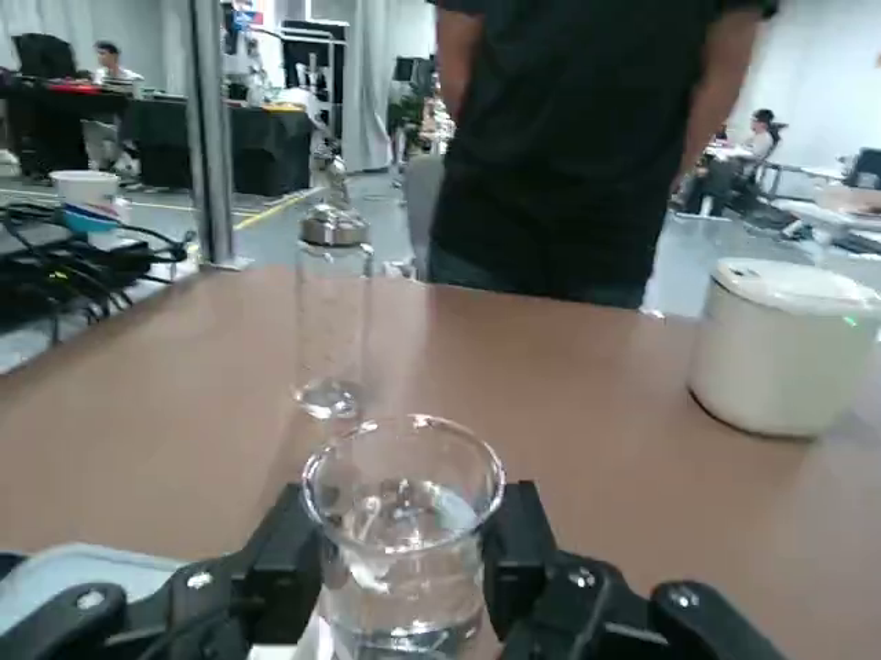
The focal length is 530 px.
Input: If the arm was aimed at the bottle @ (x=335, y=253) but stopped at the white canister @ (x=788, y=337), on which side of its target did it miss, left or right?
Output: right
Input: If the white canister and the bottle @ (x=335, y=253) traded places in a tray, with the bottle @ (x=335, y=253) moving to where the white canister is, which way in the image would the bottle @ (x=335, y=253) move, right or left?
Output: right
